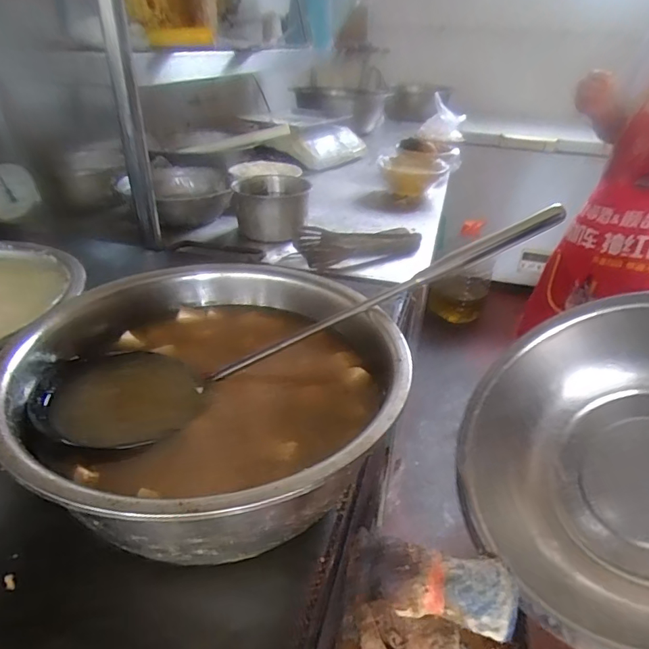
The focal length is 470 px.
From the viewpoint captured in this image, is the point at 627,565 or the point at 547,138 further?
the point at 547,138

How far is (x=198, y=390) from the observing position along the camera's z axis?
34.8cm

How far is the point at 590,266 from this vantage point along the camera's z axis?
119.0 centimetres

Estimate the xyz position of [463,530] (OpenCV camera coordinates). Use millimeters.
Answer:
(420, 623, 1425)

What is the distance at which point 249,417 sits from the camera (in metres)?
0.326

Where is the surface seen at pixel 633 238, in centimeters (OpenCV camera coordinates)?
(69.8, -19.3, 106.3)

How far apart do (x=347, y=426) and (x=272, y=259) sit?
1.750ft

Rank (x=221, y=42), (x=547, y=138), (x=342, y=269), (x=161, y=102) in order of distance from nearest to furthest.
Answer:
(x=342, y=269) < (x=221, y=42) < (x=161, y=102) < (x=547, y=138)

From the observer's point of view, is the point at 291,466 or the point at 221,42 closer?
the point at 291,466

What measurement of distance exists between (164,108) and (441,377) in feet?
4.384

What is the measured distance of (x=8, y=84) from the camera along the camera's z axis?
32.25 inches

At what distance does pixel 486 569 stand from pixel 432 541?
3.765ft

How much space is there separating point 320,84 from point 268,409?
2.016 metres

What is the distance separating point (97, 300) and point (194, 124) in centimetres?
138.2

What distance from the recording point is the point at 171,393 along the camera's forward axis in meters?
0.346

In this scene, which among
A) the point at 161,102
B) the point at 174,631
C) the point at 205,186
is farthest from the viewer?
the point at 161,102

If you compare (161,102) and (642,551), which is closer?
(642,551)

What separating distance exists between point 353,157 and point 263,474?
4.442 ft

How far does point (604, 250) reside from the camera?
1130 mm

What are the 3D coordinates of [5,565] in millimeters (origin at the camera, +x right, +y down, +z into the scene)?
(-208, 157, 307)

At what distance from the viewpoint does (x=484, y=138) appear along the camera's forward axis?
2.378 m

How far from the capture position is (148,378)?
14.12 inches

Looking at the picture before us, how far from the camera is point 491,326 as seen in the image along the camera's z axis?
1.882 meters
